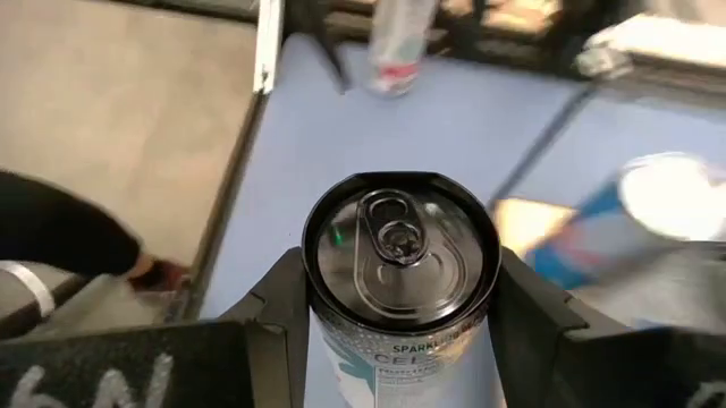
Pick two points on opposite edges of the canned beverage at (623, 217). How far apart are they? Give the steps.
Real size ≈ 4.7 cm
Endpoints: (611, 181), (639, 262)
Apparent size = √((639 − 611)² + (262 − 181)²) = 86 px
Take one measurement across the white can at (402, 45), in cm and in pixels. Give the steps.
Real size ≈ 5.9 cm
Endpoints: (369, 40), (424, 49)
Apparent size = √((424 − 369)² + (49 − 40)²) = 56 px
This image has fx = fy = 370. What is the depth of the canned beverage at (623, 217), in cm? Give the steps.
Depth = focal length × real size ÷ apparent size = 370 × 4.7 ÷ 86 = 20.2 cm
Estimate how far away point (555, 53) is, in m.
0.489
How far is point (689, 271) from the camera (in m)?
0.170
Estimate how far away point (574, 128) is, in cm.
47.5
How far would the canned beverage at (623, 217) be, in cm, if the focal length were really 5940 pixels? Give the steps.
Depth = focal length × real size ÷ apparent size = 5940 × 4.7 ÷ 86 = 324.6 cm
